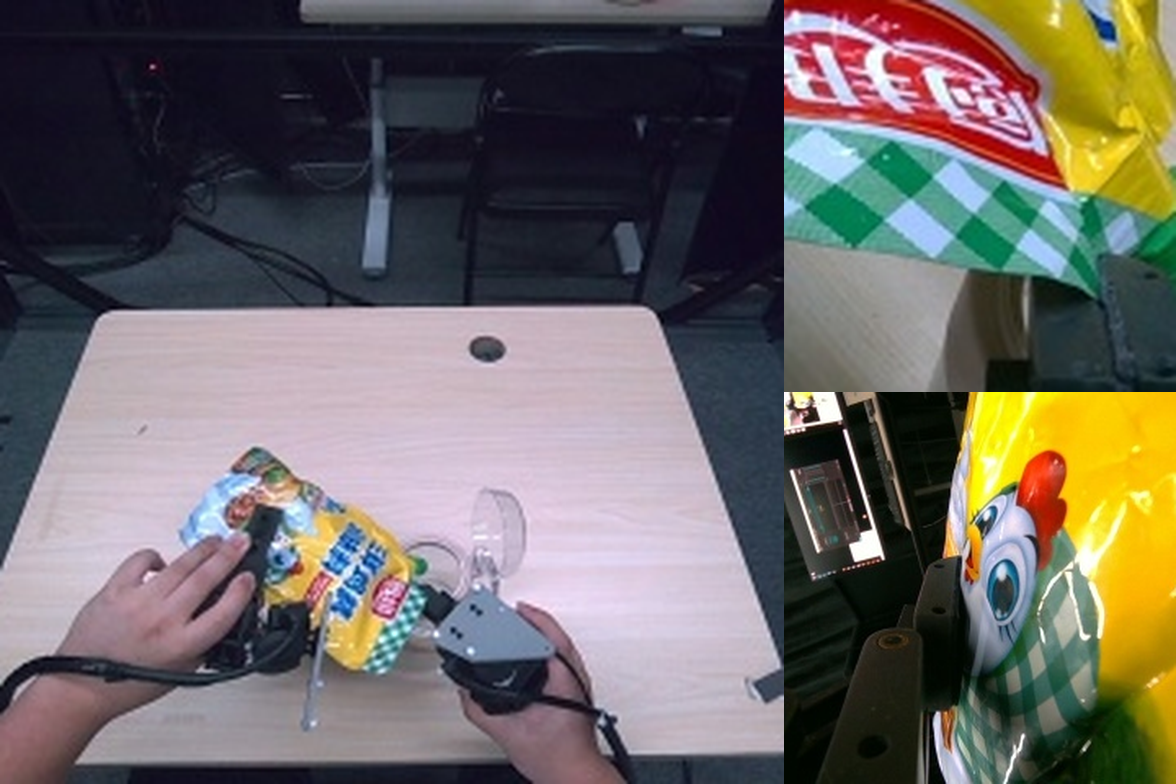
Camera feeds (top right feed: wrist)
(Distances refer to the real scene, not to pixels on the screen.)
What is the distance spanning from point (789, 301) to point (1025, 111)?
6.10 inches

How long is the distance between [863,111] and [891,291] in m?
0.17

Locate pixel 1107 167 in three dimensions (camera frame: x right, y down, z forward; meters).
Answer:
(0.017, -0.004, 0.104)

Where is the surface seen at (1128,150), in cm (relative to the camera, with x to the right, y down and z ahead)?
(2.0, -0.6, 10.6)

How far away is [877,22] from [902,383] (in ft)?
0.49

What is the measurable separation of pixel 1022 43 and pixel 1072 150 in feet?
0.05

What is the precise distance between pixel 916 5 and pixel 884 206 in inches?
0.96

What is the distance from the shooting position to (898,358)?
0.22 m

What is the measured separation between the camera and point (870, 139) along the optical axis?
0.08 metres

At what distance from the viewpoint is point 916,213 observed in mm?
82

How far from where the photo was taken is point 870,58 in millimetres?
85

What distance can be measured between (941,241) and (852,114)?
1.6 centimetres

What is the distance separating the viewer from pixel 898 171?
8.2cm

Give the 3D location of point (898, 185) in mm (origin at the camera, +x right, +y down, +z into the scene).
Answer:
(-8, -1, 81)

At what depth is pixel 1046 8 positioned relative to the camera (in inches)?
3.73

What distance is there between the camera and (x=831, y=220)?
3.02 inches

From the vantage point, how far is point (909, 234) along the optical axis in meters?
0.08

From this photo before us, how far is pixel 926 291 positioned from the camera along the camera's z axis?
0.25 metres
